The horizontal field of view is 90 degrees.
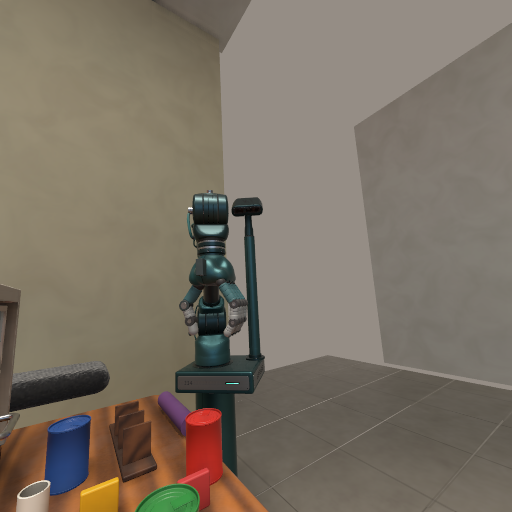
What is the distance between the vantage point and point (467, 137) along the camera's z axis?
3.157 meters

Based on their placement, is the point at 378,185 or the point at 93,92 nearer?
the point at 93,92

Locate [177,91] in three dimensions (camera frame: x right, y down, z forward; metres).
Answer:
(-0.766, -1.606, 2.474)

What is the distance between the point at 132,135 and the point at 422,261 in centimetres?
378.0

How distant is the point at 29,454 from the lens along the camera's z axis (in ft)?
1.850

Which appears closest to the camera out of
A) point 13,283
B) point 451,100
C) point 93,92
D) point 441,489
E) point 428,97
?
point 441,489

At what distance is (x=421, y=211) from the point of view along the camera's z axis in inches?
139.65

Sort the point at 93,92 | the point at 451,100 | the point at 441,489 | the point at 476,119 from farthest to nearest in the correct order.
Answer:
1. the point at 451,100
2. the point at 476,119
3. the point at 93,92
4. the point at 441,489

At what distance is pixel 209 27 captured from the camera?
275.4 cm

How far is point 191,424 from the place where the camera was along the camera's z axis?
45.5 cm

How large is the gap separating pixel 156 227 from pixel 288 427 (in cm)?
200.7

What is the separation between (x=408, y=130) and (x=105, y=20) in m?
3.885

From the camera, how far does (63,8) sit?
6.612 ft

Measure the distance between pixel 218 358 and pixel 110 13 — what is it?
3027mm

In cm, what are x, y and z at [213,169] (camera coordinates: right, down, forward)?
(-42.9, -87.4, 255.9)

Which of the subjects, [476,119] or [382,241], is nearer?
[476,119]

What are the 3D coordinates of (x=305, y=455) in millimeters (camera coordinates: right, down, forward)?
(338, 1362, 1729)

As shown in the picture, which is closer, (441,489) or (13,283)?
(441,489)

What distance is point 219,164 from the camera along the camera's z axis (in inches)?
102.78

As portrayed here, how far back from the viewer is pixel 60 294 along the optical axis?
67.31 inches

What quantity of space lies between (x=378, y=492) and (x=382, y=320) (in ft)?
9.428

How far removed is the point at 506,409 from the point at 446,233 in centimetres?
197.6

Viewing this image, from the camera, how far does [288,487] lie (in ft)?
4.751
